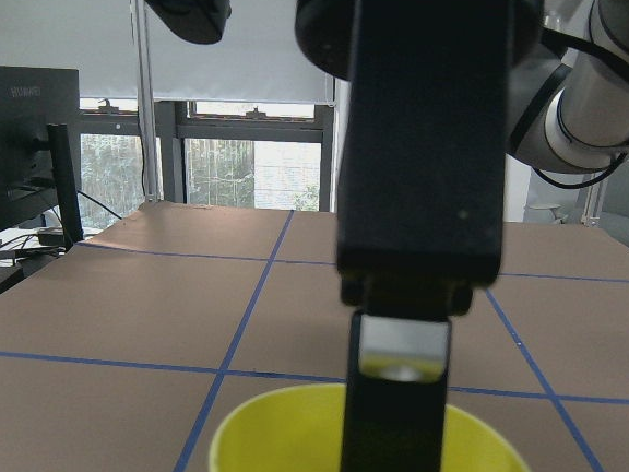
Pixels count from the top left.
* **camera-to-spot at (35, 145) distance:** 108.8 cm.
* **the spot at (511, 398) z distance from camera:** 59.5 cm.
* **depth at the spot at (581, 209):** 143.1 cm.
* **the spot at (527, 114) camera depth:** 45.1 cm.
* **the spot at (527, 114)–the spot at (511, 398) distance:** 33.5 cm.
